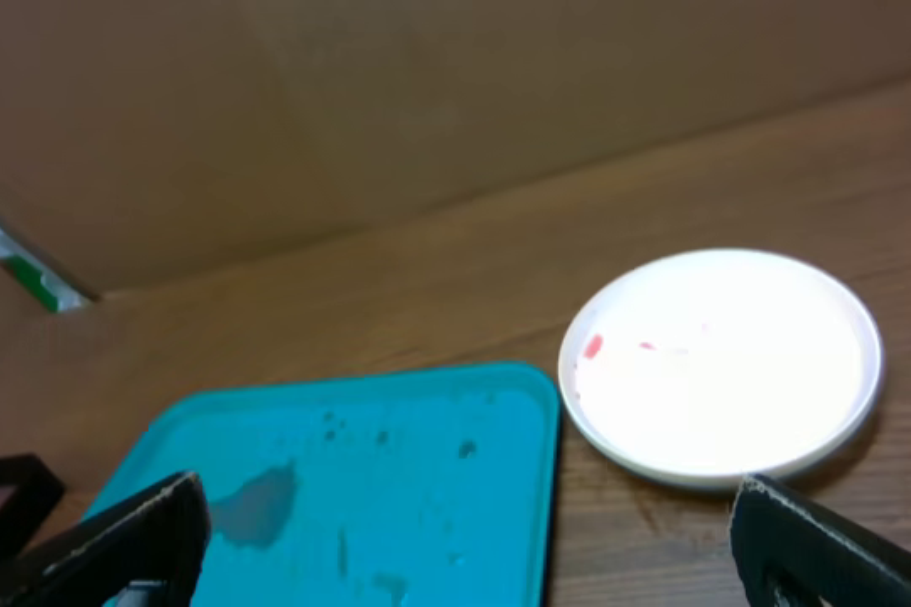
distance camera the turquoise tray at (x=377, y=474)
In meters, please. Just the number. 0.395
Along the approach direction, how far must the gripper still advance to reach the white plate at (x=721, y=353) (meters)? Just the number. 0.235
How far left or right should I steer the arm to line up with the white plate (meters)? right by 0.162
How far do I need to slide sideways to line up with the turquoise tray (meters)? left by 0.067
